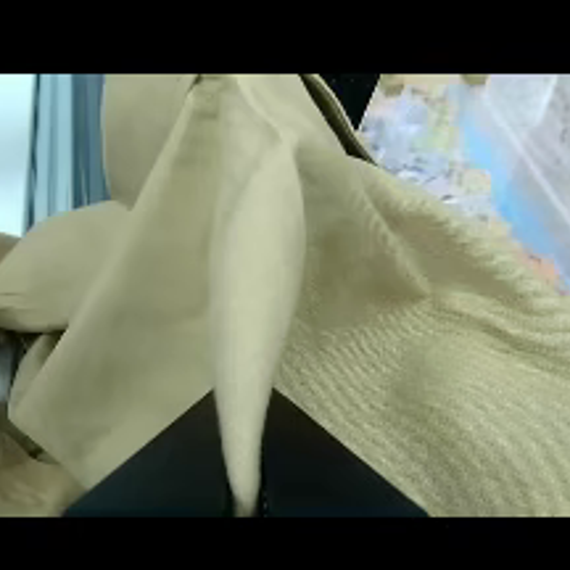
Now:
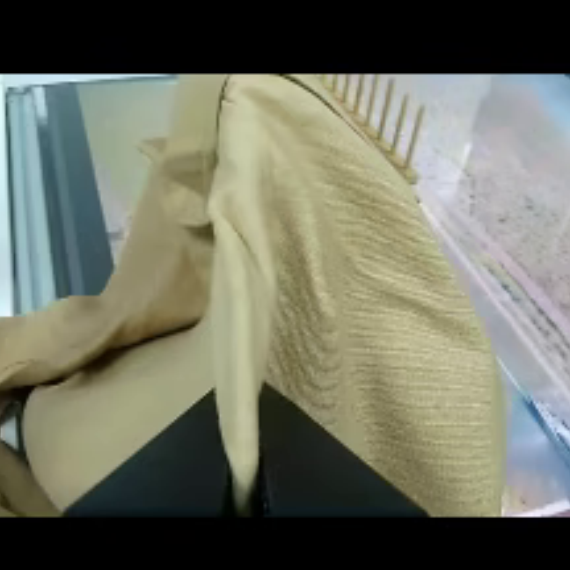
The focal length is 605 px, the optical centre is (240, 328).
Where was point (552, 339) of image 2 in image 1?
out of view
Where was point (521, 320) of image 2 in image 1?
out of view
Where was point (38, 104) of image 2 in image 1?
out of view
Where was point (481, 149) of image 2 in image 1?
out of view
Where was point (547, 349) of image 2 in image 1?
out of view
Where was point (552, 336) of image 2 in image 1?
out of view
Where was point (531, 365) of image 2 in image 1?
out of view
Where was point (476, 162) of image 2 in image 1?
out of view
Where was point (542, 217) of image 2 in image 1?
out of view
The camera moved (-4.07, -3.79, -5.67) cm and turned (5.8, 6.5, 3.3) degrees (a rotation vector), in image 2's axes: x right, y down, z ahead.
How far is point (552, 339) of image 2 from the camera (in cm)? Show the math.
Match in image 1: out of view, so can't triangulate
Depth by eye ≈ 61.9 cm
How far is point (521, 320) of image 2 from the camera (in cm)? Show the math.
Match in image 1: out of view, so can't triangulate
Depth by eye ≈ 63.8 cm
